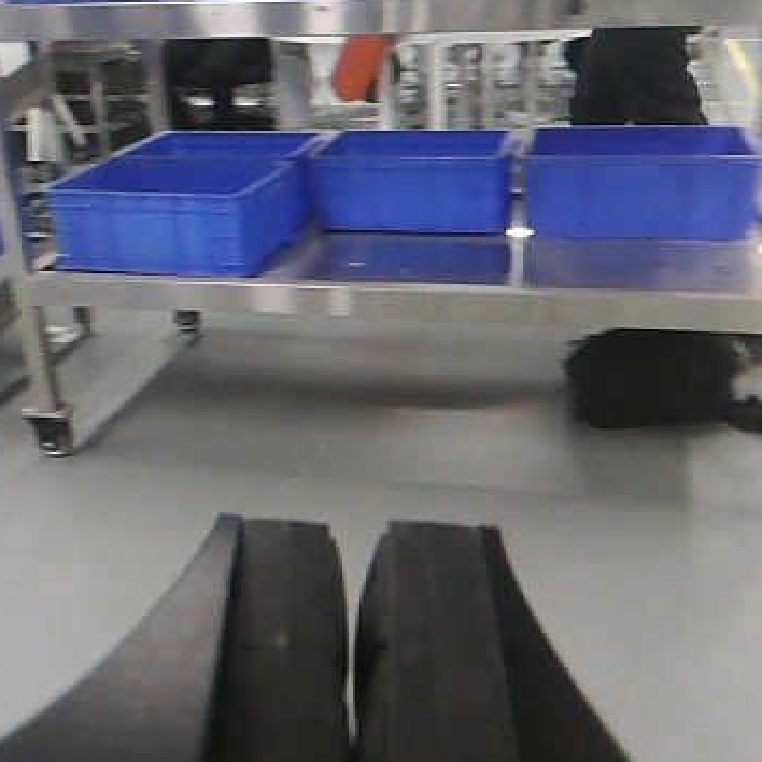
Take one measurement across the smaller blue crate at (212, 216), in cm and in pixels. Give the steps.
Actual size ≈ 48.0 cm
Edges: (52, 211), (299, 220)
Size in pixels = √((299 − 52)² + (220 − 211)²) = 247 px
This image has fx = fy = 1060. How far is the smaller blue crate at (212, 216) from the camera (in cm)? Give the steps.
Depth = focal length × actual size ÷ size in pixels = 1060 × 48.0 ÷ 247 = 206.0 cm
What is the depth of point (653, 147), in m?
2.246
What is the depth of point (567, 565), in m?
1.706
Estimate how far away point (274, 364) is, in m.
2.478
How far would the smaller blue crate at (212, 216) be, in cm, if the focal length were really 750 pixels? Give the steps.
Depth = focal length × actual size ÷ size in pixels = 750 × 48.0 ÷ 247 = 145.7 cm
